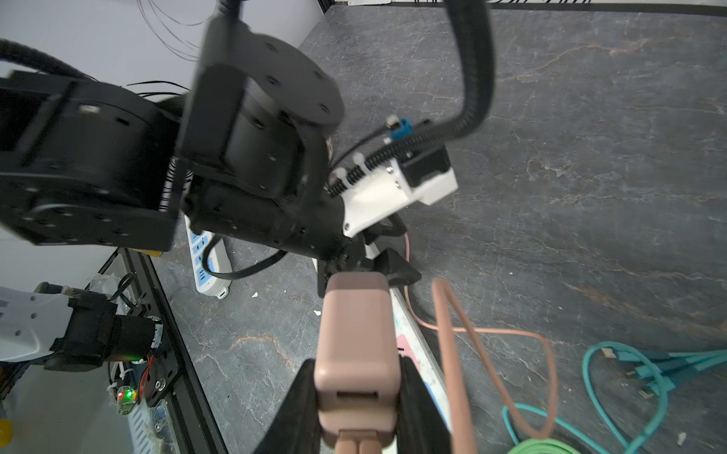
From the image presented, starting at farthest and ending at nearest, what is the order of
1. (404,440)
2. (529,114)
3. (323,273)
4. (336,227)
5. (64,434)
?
(64,434)
(529,114)
(323,273)
(336,227)
(404,440)

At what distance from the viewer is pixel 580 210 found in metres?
0.255

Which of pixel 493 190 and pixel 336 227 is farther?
pixel 493 190

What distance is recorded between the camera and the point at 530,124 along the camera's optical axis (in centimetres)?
31.0

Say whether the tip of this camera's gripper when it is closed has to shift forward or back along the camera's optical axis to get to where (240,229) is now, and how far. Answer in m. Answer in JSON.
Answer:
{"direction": "forward", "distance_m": 0.078}

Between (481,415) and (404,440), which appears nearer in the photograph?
(404,440)

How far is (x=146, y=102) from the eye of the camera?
0.140 meters

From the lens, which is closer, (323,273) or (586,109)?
(323,273)

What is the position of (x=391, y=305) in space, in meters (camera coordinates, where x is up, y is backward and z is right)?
(-0.027, -0.092, 0.013)

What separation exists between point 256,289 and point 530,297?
0.354 m

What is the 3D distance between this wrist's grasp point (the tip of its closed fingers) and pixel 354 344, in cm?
2.2

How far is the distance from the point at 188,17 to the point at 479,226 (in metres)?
0.675

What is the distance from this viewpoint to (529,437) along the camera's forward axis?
210 millimetres

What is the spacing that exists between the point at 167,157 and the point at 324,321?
12.9cm

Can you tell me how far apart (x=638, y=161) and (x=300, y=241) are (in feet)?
1.096

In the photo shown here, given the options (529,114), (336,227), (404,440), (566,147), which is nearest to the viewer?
(404,440)

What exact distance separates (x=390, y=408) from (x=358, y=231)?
142 mm

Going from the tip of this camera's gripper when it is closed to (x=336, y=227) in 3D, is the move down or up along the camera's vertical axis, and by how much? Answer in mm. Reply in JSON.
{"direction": "up", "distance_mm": 49}

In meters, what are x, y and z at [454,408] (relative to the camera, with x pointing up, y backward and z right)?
(-0.045, -0.066, 0.026)

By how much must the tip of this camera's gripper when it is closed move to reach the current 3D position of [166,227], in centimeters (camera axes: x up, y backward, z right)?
(4.9, -4.8, -10.4)

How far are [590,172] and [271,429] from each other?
34.8 cm

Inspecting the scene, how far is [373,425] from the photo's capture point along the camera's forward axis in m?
0.077

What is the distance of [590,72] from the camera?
0.304m

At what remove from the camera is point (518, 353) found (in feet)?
0.766

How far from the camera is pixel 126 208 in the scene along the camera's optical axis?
12.8 cm

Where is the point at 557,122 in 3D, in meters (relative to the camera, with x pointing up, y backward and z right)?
(0.113, -0.298, 0.238)

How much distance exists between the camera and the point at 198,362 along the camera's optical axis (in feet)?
1.256
